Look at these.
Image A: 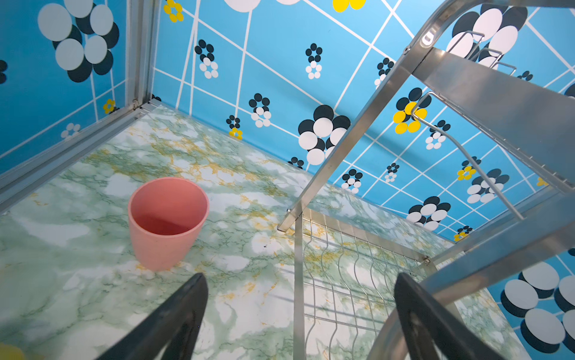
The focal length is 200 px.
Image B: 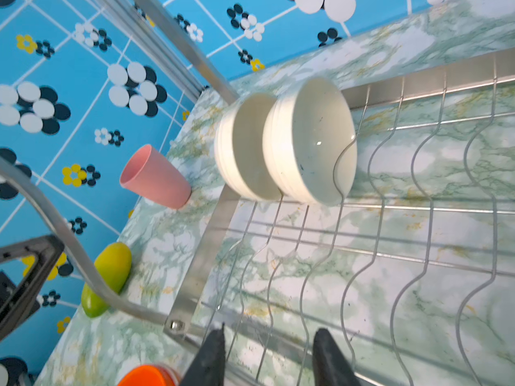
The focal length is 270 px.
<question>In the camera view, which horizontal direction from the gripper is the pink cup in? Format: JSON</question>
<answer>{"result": "left"}</answer>
